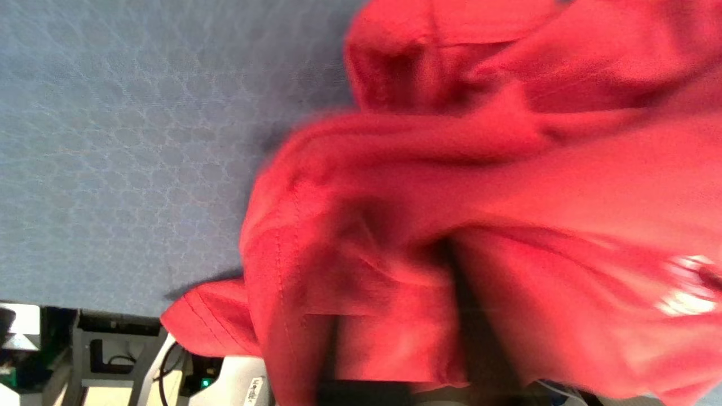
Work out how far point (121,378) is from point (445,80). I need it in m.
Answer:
It comes to 0.745 m.
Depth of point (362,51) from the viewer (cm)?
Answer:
10.4 cm or so.
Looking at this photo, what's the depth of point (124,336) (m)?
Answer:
0.599 m from the camera.
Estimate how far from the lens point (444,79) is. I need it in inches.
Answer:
Maybe 4.1 in.
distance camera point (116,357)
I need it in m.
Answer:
I'd estimate 0.603 m.
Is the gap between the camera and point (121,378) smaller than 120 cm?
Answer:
Yes
